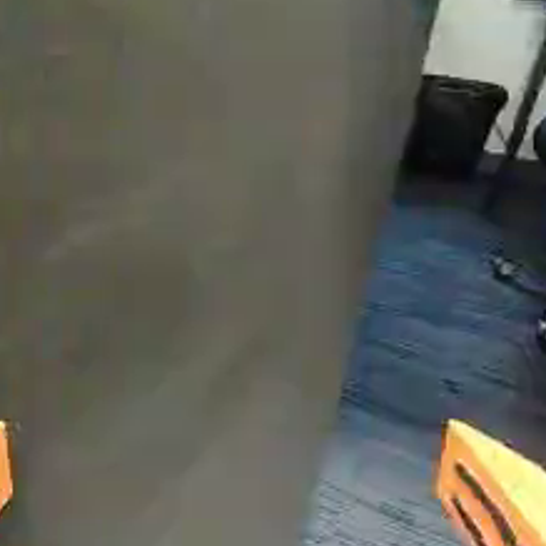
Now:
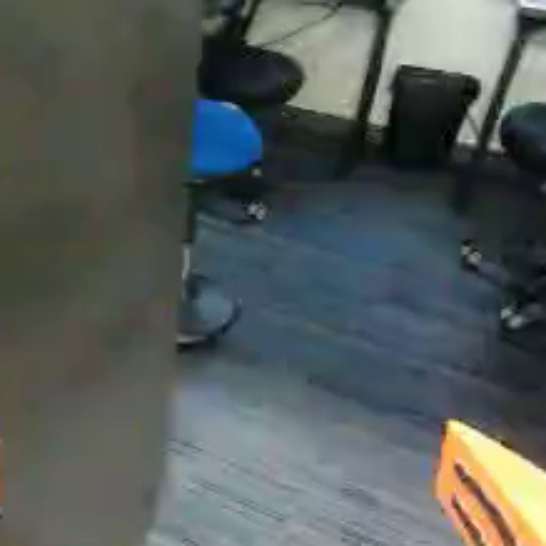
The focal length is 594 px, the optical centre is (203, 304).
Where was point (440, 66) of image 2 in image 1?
[465, 74]
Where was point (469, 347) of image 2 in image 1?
[506, 360]
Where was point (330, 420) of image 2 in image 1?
[366, 437]
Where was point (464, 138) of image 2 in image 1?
[492, 147]
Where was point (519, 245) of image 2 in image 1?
out of view
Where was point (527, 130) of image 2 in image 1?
out of view
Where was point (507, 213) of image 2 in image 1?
[539, 222]
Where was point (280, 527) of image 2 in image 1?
out of view
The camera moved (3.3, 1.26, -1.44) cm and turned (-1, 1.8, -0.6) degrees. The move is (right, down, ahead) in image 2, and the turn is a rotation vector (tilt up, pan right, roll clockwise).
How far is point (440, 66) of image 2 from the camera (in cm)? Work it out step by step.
In image 1: (465, 74)
Lens distortion: small
With the camera's turn undone = (465, 74) rotated by (1, -1.8, 0.6) degrees = (447, 68)
Disparity in x = 447 - 440 = 7 px, too small to triangulate
Estimated depth ≈ 274.8 cm
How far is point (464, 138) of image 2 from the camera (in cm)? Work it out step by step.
In image 1: (492, 147)
Lens distortion: small
With the camera's turn undone = (492, 147) rotated by (1, -1.8, 0.6) degrees = (472, 141)
Disparity in x = 472 - 464 = 8 px, too small to triangulate
Estimated depth ≈ 282.9 cm
